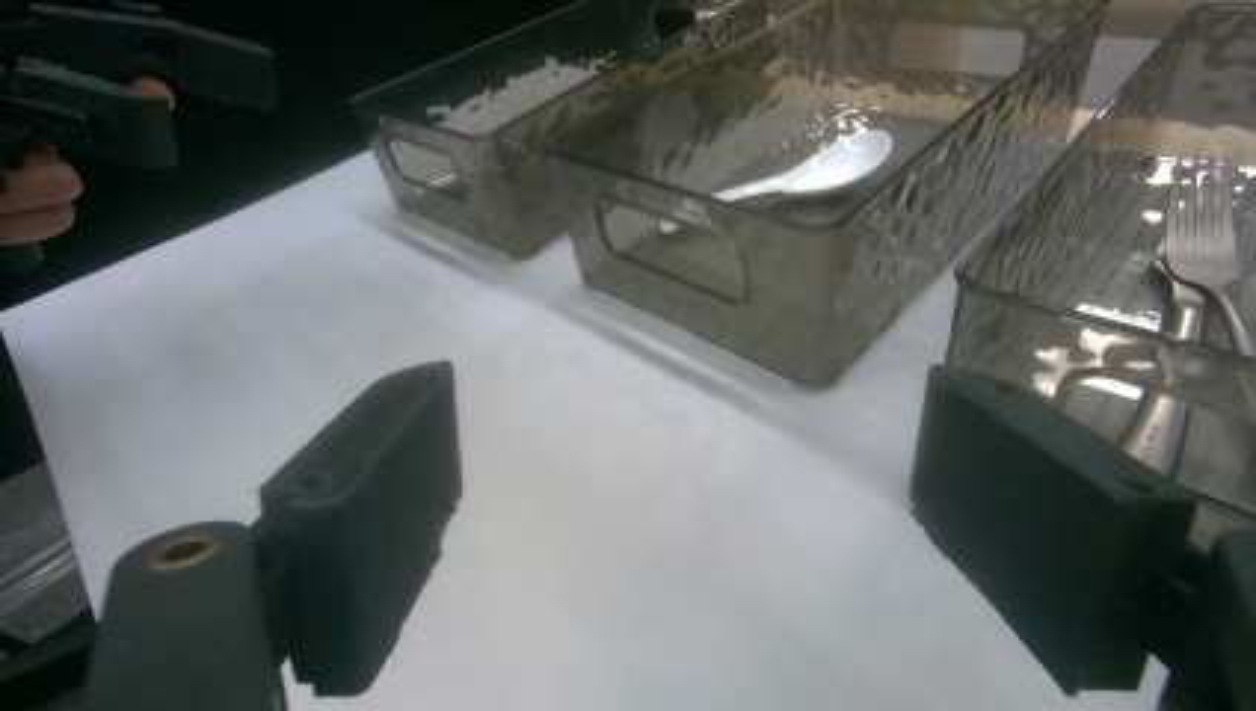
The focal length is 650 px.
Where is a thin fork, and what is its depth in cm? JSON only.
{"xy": [1201, 244], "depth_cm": 28.3}
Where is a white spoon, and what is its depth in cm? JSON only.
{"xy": [848, 158], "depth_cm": 35.7}
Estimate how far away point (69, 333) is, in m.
0.401
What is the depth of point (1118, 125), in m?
0.263
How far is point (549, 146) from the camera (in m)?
0.297
